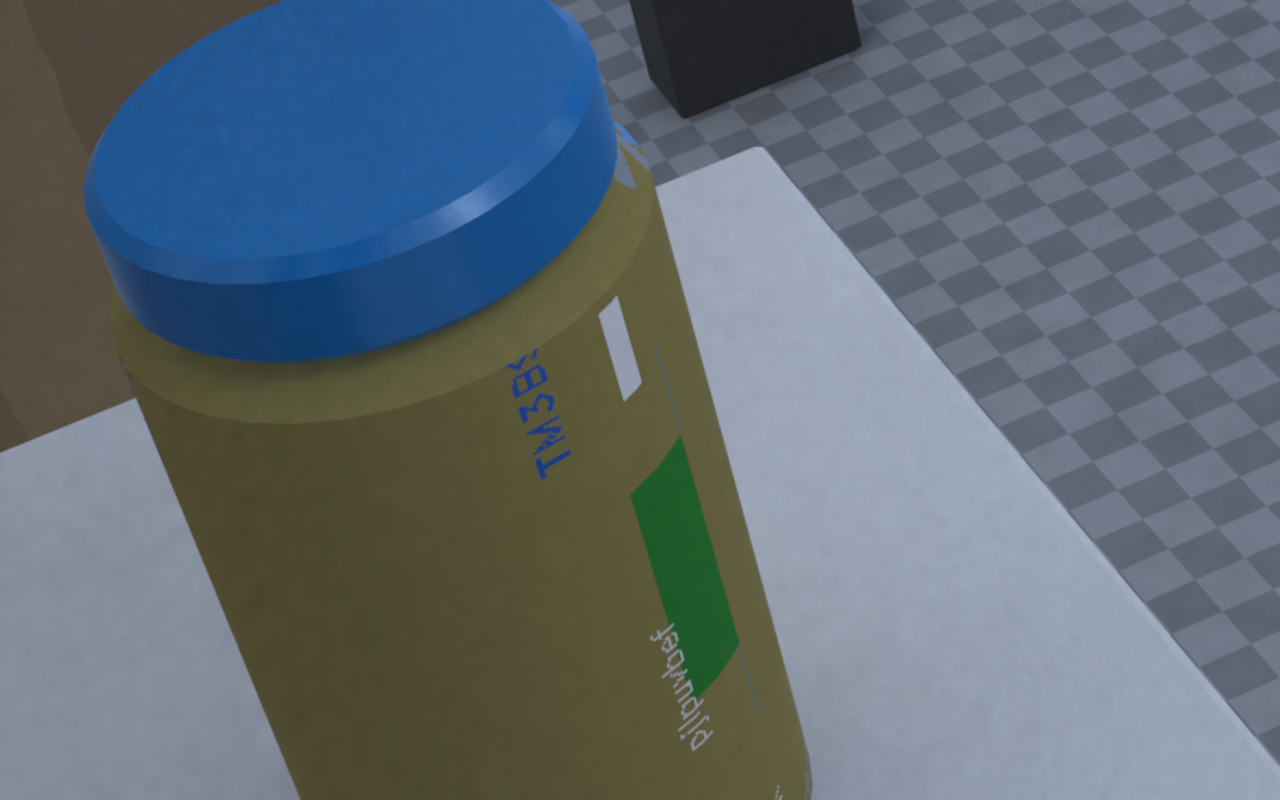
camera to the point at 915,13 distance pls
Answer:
237.0 cm
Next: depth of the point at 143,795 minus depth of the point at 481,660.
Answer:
9.7 cm
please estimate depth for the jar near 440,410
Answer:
36.5 cm
